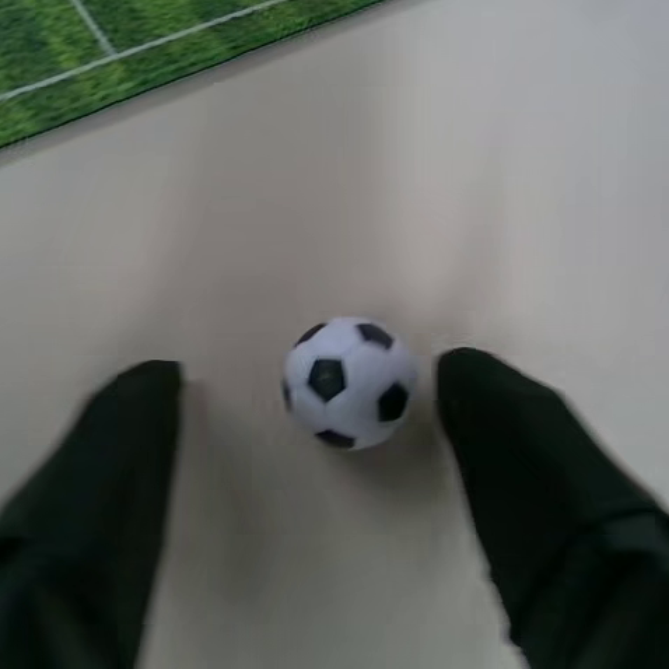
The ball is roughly 2.3 cm across.
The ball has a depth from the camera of 9.3 cm.
